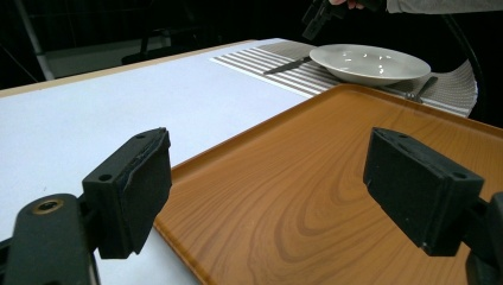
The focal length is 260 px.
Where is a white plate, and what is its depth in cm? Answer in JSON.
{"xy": [363, 64], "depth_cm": 52.7}
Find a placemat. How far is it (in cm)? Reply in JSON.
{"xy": [451, 95], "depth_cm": 43.4}
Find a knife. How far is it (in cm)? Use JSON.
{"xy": [294, 64], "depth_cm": 54.5}
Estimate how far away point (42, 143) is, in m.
0.290
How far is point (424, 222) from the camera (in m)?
0.075
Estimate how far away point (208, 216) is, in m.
0.207
